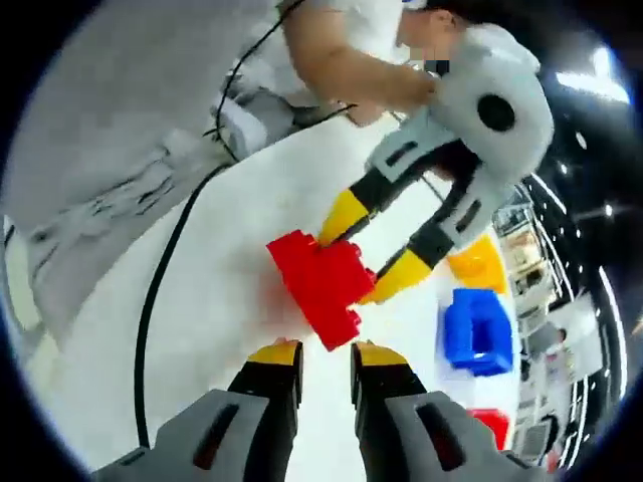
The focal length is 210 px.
| closest to lens, the surface at (x=405, y=209) or the surface at (x=190, y=137) | the surface at (x=190, y=137) |
| the surface at (x=354, y=123) camera distance | 15.8 inches |
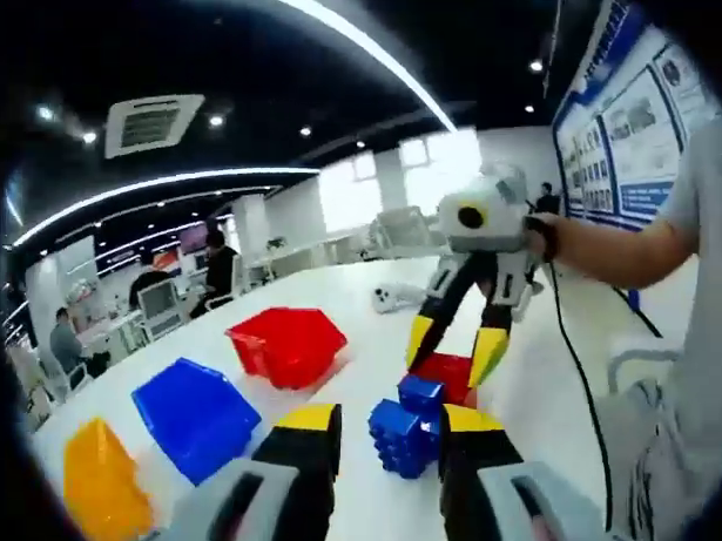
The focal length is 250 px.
| closest to lens, the surface at (x=540, y=188) or the surface at (x=336, y=85) | the surface at (x=336, y=85) |
| the surface at (x=315, y=209) camera distance | 223.8 inches |
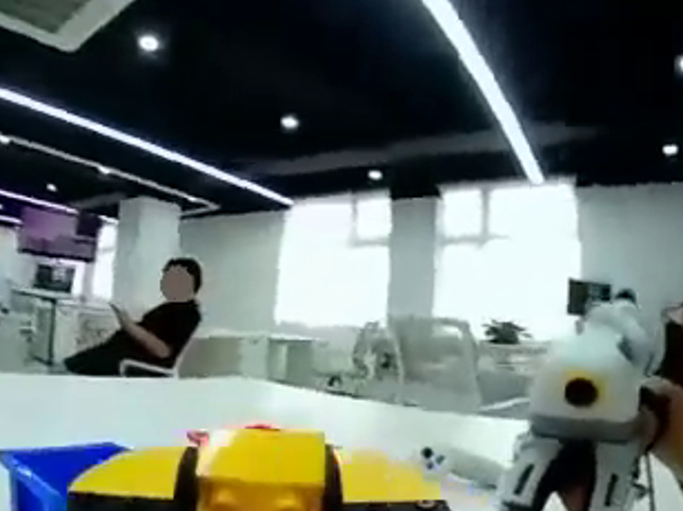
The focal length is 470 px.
| closest to lens, the surface at (x=457, y=194) or the surface at (x=243, y=218) | the surface at (x=457, y=194) |
| the surface at (x=499, y=298) camera distance | 188.5 inches |
